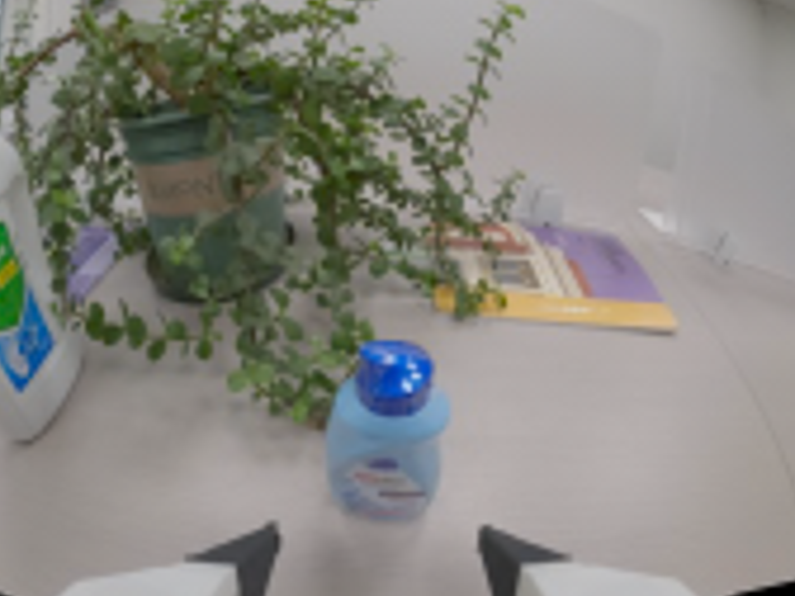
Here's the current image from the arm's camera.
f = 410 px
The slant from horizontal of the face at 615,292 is 3 degrees.
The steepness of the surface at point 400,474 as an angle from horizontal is 90 degrees.
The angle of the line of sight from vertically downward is 55 degrees.
